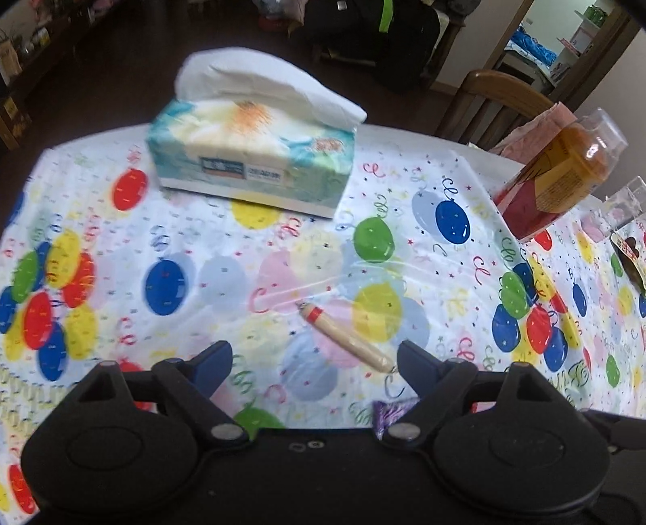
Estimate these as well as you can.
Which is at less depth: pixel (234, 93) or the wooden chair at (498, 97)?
pixel (234, 93)
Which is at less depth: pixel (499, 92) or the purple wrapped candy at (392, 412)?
purple wrapped candy at (392, 412)
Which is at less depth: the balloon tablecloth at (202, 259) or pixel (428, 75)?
balloon tablecloth at (202, 259)
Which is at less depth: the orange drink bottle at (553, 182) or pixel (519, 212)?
orange drink bottle at (553, 182)
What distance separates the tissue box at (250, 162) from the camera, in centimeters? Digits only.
19.9
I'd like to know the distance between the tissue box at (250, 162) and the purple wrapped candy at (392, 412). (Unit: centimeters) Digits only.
21.3
